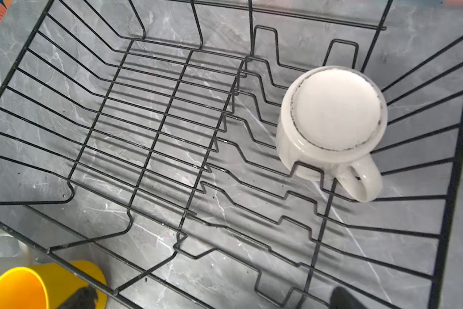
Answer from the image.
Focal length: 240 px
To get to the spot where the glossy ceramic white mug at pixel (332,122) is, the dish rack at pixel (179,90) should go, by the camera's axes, 5.7 inches right, 2.8 inches down and 6.8 inches back.
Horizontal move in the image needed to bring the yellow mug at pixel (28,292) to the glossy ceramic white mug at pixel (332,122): right.
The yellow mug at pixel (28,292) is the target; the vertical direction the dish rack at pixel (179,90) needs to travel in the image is down.
